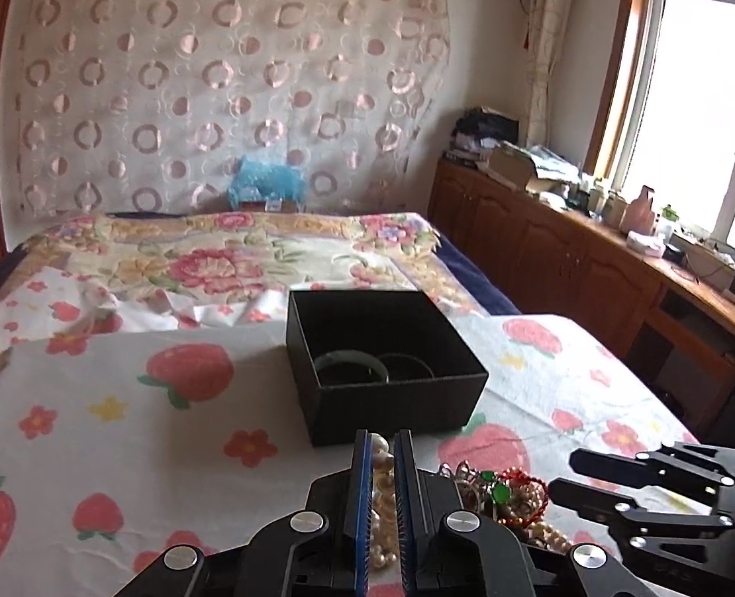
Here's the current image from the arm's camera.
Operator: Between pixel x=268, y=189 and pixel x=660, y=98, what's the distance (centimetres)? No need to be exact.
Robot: 207 cm
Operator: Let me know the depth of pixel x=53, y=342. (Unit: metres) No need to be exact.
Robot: 0.31 m
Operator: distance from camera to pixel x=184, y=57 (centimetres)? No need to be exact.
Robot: 156 cm
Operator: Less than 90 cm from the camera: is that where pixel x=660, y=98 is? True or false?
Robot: False
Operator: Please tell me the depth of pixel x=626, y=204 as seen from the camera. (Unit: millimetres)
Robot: 1492 mm
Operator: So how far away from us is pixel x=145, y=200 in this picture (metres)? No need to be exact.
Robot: 1.83 m
